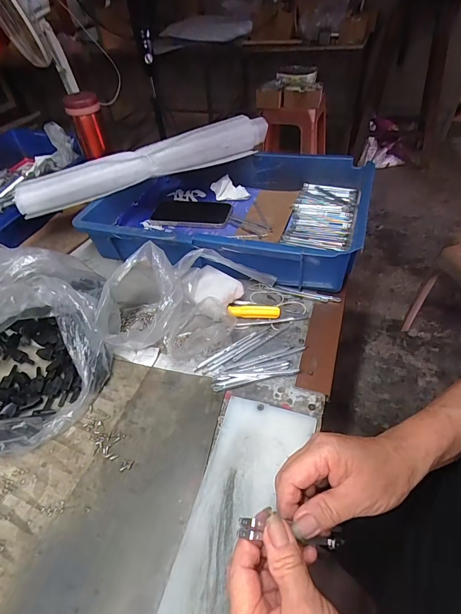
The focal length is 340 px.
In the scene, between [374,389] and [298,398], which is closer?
[298,398]

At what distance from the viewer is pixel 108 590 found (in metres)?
0.276

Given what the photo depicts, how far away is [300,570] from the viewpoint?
0.697 ft

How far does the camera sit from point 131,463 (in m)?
0.343

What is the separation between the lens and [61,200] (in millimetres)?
532

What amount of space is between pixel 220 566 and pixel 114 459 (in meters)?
0.141

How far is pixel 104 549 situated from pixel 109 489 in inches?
1.90

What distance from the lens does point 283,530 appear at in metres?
0.228

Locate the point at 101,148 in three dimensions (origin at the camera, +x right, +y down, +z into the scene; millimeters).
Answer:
(-242, -298, 646)

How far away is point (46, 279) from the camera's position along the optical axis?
41.9 centimetres

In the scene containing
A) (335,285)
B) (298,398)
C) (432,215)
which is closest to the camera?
(298,398)

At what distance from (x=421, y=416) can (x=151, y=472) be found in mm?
252

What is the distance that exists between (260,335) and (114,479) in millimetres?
223

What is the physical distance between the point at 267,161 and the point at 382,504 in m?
0.554

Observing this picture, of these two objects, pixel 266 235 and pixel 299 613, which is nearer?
pixel 299 613

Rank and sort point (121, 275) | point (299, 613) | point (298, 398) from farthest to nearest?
point (121, 275) > point (298, 398) > point (299, 613)

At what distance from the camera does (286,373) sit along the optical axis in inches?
15.44

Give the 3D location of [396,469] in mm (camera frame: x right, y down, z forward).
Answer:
(118, 116, 244)

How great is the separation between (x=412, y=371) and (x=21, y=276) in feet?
3.502

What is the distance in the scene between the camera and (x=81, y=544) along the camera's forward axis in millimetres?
298

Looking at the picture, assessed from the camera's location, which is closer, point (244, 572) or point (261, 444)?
point (244, 572)

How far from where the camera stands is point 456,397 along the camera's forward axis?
0.969 feet

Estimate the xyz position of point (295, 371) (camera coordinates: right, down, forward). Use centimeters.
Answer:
(7.4, 7.3, 39.2)
